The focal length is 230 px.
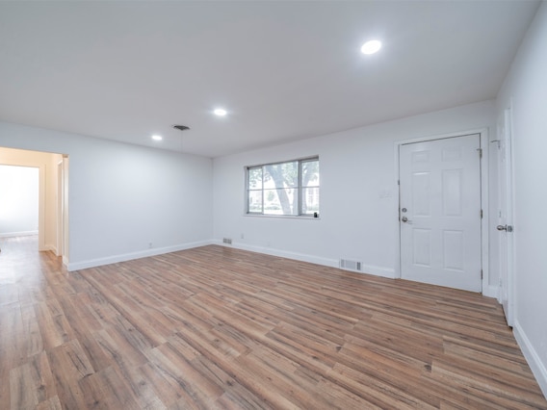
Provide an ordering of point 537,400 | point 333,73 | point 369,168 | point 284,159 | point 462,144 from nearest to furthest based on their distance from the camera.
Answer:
point 537,400, point 333,73, point 462,144, point 369,168, point 284,159

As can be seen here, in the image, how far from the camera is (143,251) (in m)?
5.16

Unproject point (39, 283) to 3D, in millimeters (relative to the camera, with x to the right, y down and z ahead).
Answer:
(-3557, 1198, 3643)

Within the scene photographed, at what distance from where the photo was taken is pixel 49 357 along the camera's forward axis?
1.91 m

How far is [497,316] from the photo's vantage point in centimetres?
224

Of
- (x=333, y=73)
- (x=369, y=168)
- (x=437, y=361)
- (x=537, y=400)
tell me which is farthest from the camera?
(x=369, y=168)

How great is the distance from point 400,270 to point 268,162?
11.2ft

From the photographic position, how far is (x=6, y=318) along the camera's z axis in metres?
2.59

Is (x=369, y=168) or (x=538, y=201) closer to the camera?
(x=538, y=201)

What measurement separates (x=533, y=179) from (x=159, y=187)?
6.02 m

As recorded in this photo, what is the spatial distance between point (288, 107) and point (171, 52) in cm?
148

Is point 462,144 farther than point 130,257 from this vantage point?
No

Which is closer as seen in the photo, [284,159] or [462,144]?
[462,144]

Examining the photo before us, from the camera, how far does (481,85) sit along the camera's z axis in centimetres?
234

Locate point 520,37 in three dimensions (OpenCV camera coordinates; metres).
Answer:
(1.92, -1.30, 1.64)

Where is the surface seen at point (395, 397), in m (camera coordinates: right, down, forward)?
(0.77, 1.21, 1.37)

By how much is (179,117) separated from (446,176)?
3.93 metres

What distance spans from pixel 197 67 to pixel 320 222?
10.3ft

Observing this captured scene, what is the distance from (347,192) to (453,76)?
2.10 meters

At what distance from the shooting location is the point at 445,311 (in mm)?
2386

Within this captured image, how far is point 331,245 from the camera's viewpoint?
4.12 metres

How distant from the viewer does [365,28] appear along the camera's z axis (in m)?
1.60

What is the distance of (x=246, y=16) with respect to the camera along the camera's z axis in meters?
1.54
